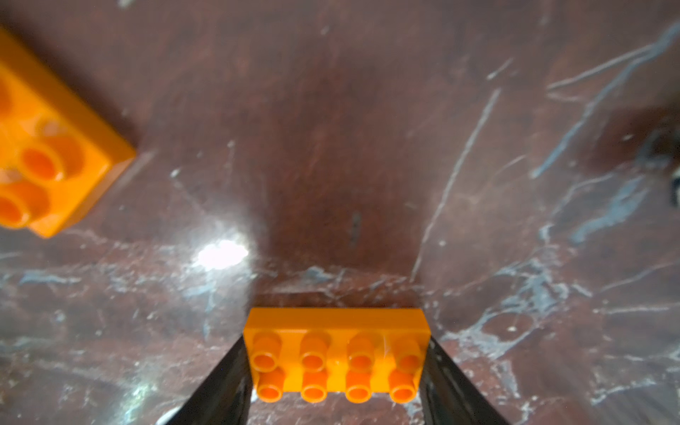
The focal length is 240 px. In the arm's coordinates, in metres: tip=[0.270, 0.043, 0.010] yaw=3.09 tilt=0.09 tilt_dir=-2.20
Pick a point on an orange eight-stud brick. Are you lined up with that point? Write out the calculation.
Orange eight-stud brick: at (337, 362)
Where the gripper would land: (335, 344)
Gap right in the image ≈ 0.000 m
Gap up in the image ≈ 0.004 m
Image right, in the arm's axes = (cos(yaw), sin(yaw)) = (cos(3.09), sin(3.09)) = (-0.999, 0.052)
Image up, in the arm's axes = (-sin(yaw), cos(yaw)) = (-0.052, -0.999)
Move = gap right × image right + gap up × image up = 0.000 × (-0.999, 0.052) + 0.004 × (-0.052, -0.999) = (0.000, -0.004) m
Target = tip + move = (0.270, 0.043) + (0.000, -0.004) = (0.270, 0.039) m
Length of the move = √(0.000² + (-0.004)²) = 0.004 m
Lined up (within 0.02 m)? 0.004 < 0.02, so yes
